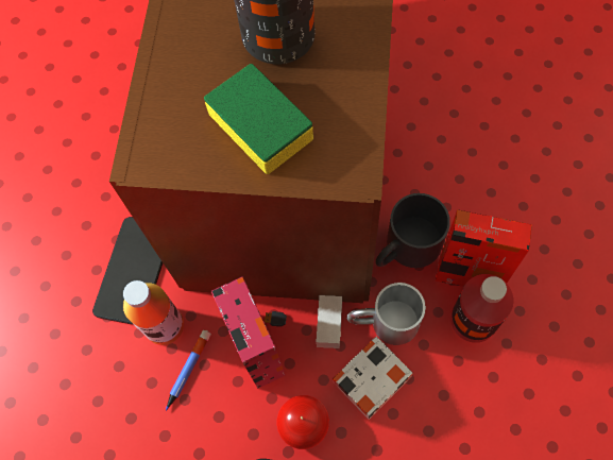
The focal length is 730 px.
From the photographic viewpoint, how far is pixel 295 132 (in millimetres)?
711

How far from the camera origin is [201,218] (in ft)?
2.602

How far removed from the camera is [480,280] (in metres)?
0.916

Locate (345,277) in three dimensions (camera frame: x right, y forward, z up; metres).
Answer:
(0.050, 0.936, -0.061)

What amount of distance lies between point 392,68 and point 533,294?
1.409ft

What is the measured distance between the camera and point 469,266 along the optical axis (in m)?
0.957

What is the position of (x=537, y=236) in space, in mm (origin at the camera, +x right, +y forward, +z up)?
(340, 1060, -10)

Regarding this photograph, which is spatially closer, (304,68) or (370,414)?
(304,68)

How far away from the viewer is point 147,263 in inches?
41.79

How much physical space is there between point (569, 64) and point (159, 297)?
752 mm

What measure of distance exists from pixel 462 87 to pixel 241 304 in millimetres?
543

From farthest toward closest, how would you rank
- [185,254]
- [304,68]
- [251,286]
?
[251,286]
[185,254]
[304,68]

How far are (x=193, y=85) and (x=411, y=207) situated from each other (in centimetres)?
39.9

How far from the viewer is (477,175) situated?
110.2 cm

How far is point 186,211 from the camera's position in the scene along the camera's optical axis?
2.560ft

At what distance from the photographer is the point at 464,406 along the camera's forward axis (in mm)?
973
